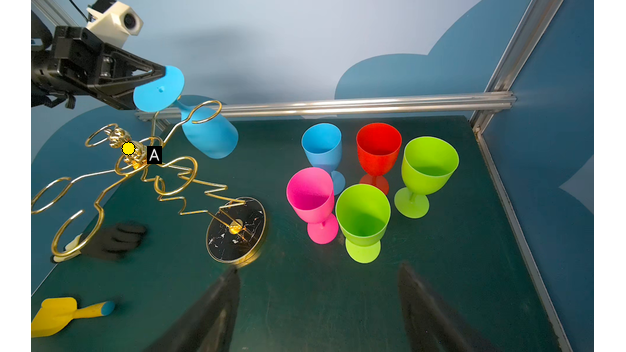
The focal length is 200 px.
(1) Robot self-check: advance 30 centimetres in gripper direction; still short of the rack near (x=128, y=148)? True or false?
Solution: false
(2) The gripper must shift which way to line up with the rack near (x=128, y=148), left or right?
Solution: left
